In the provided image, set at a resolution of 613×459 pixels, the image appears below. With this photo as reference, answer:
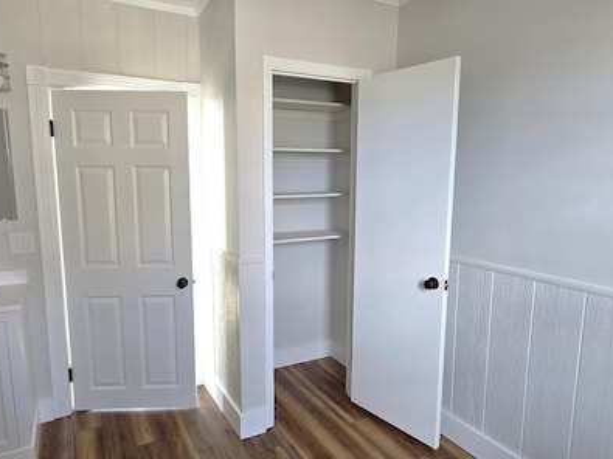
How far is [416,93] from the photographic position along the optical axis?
2.10 m

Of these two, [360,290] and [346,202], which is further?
[346,202]

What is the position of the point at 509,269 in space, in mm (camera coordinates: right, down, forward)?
(949, 187, 2007)

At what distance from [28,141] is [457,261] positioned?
240 cm

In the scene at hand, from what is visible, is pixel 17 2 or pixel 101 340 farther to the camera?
pixel 101 340

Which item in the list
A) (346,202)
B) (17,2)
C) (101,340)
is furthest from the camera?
(346,202)

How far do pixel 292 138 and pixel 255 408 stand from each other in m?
1.81

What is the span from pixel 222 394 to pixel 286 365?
2.47ft

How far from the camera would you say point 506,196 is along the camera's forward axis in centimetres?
200

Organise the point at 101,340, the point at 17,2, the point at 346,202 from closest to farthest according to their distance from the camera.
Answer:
the point at 17,2
the point at 101,340
the point at 346,202

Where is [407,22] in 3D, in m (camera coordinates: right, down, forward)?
(0.58, -1.22, 2.45)

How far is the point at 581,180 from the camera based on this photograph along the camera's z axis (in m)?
1.73

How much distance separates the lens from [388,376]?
7.83 feet

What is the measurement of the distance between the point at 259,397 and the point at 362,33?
7.13 feet

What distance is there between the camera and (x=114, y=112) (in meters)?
2.20

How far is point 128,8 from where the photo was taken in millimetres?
2213

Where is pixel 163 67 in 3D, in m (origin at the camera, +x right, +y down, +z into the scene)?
(-0.86, -0.97, 2.37)

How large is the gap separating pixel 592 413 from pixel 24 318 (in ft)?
8.89

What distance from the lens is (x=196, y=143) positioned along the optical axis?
2.54m

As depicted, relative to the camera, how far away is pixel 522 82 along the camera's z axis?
1906 mm

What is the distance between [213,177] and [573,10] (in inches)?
73.2

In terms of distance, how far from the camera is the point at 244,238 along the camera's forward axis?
2.16m

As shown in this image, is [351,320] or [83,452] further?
[351,320]
